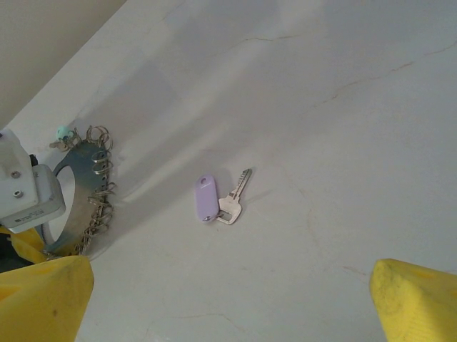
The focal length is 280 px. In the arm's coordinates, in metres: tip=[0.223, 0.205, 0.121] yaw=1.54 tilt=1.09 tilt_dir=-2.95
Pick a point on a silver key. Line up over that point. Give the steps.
Silver key: pixel (233, 201)
Spot straight below the gripper: (297, 310)
Error right in the image ≈ -0.043 m
Error up in the image ≈ 0.085 m
Image right, in the arm's axes = (cos(yaw), sin(yaw)) = (cos(1.54), sin(1.54)) = (0.031, 1.000)
Image up, in the arm's axes = (-sin(yaw), cos(yaw)) = (-1.000, 0.031)
Move = error right × image right + error up × image up = -0.043 × (0.031, 1.000) + 0.085 × (-1.000, 0.031) = (-0.086, -0.040) m
Goal = tip + move = (0.223, 0.205) + (-0.086, -0.040) = (0.137, 0.165) m
Distance to move = √((-0.086)² + (-0.040)²) = 0.095 m
Lined up to begin with (within 0.02 m)? 0.095 ≥ 0.02, so no
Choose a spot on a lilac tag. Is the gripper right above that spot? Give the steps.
Lilac tag: pixel (205, 199)
Spot straight below the gripper: (297, 310)
Error right in the image ≈ -0.069 m
Error up in the image ≈ 0.091 m
Image right, in the arm's axes = (cos(yaw), sin(yaw)) = (cos(1.54), sin(1.54)) = (0.031, 1.000)
Image up, in the arm's axes = (-sin(yaw), cos(yaw)) = (-1.000, 0.031)
Move = error right × image right + error up × image up = -0.069 × (0.031, 1.000) + 0.091 × (-1.000, 0.031) = (-0.093, -0.066) m
Goal = tip + move = (0.223, 0.205) + (-0.093, -0.066) = (0.130, 0.139) m
Distance to move = √((-0.093)² + (-0.066)²) = 0.114 m
Lined up (within 0.02 m)? 0.114 ≥ 0.02, so no
